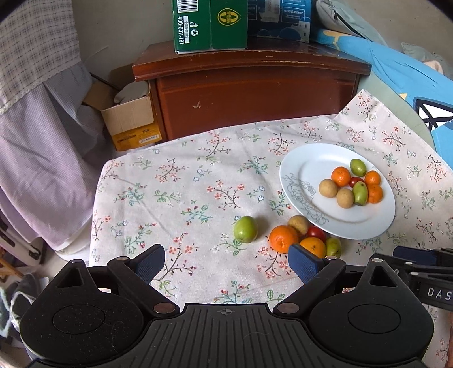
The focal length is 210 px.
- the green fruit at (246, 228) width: 1.1 in
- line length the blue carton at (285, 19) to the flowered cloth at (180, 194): 21.5 in
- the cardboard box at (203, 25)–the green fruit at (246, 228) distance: 11.9 in
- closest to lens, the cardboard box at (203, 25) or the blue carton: the cardboard box
